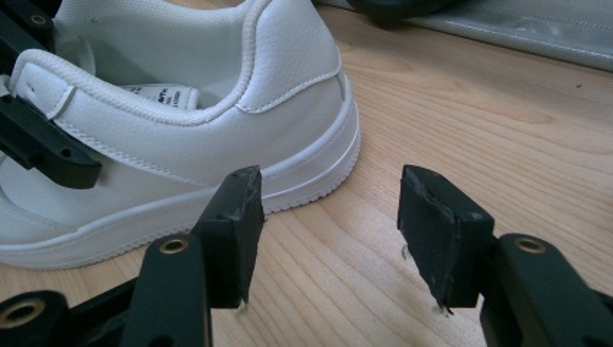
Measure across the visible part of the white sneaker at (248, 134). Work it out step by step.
Physical size ~ 12.8 cm
Endpoints: (70, 134), (359, 134)
Size in the image = 359 - 70 = 289 px
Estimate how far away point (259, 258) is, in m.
0.162
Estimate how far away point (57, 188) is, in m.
0.145
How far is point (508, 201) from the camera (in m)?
0.145
